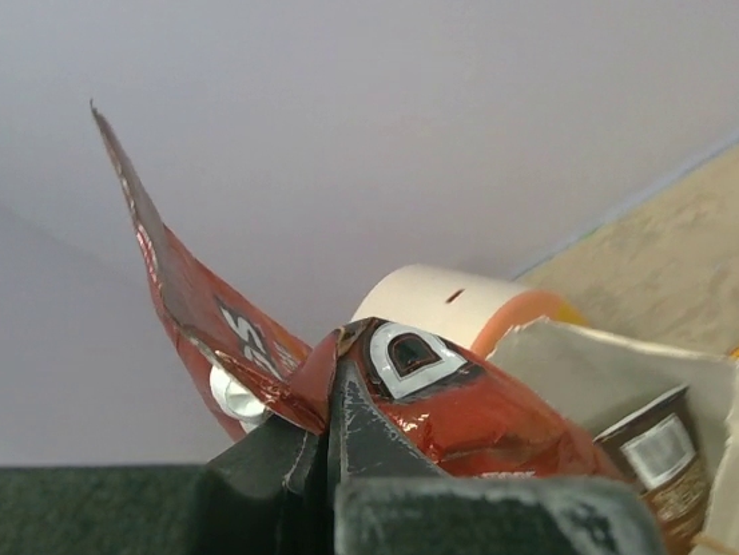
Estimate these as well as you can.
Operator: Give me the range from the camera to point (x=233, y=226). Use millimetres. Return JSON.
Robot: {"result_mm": 655}
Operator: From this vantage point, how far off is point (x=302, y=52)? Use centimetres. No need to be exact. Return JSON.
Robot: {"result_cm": 53}
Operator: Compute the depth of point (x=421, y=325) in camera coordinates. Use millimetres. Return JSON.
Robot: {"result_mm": 498}
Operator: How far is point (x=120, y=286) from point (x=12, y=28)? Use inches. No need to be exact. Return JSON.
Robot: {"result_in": 12}
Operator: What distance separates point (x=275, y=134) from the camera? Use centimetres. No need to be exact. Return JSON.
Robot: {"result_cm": 58}
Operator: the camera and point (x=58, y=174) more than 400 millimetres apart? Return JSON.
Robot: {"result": true}
